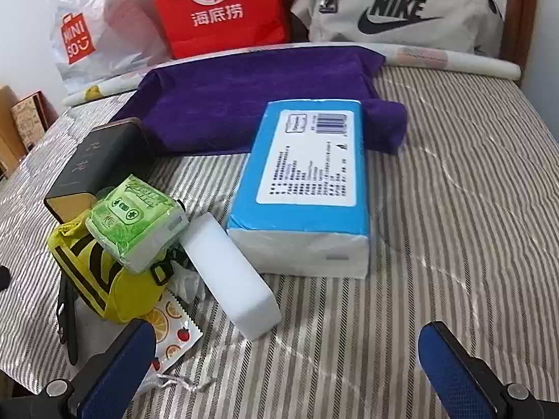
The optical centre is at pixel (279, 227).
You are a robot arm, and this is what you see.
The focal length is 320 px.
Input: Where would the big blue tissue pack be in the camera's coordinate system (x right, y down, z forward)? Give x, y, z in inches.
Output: [0.3, -0.4, 7.6]
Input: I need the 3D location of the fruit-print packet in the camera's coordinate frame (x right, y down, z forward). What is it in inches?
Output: [-3.1, 2.8, 8.2]
